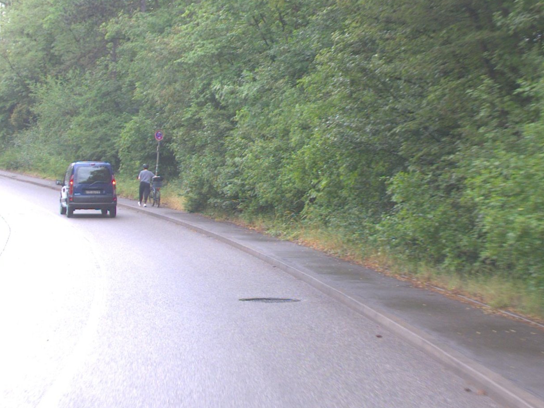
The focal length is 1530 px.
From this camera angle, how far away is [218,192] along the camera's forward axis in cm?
4667

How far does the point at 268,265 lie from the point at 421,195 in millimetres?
5298

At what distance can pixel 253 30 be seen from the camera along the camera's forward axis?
48.9m

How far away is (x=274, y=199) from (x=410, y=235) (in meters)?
17.8

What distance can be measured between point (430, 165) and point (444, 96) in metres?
3.15

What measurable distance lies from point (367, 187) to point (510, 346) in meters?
14.0

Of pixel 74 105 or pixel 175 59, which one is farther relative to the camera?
pixel 74 105

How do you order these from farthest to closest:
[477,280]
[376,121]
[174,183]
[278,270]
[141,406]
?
[174,183], [376,121], [278,270], [477,280], [141,406]

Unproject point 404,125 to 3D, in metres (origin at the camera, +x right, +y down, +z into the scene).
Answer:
(2.28, -1.35, 26.34)

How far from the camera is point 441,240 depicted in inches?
882

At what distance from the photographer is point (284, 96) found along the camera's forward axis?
127ft

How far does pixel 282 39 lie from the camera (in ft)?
155

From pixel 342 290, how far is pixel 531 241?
681cm

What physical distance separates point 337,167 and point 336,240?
2229 millimetres

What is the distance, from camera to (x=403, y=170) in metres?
27.4

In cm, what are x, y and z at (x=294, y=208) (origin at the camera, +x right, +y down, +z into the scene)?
(55, 12, 3652)

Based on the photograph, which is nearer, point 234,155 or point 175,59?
point 234,155

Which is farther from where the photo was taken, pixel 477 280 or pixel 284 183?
pixel 284 183

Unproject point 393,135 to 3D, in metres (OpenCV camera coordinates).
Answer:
(2.07, -1.17, 26.12)

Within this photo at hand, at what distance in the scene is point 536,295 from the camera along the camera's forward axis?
712 inches

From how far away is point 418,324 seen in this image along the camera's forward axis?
632 inches

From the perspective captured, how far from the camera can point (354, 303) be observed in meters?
19.8

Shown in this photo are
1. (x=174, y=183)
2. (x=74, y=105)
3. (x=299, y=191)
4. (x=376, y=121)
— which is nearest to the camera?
(x=376, y=121)
